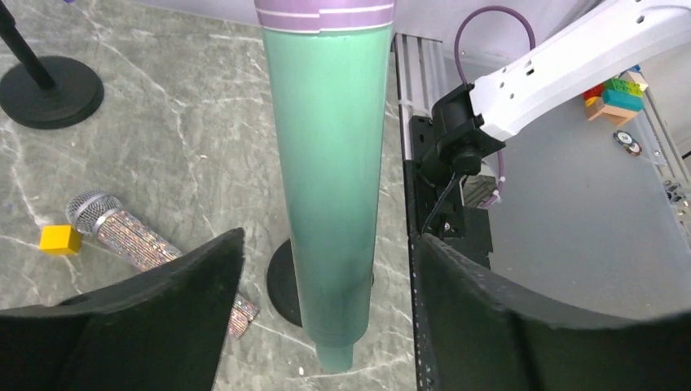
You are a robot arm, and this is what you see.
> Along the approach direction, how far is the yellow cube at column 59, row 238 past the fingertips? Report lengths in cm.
About 11.2 cm.
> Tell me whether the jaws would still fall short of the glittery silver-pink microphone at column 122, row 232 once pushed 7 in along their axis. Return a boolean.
False
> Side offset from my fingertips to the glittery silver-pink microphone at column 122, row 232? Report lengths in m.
0.224 m left.
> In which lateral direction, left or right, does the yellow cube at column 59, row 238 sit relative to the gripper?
Left.
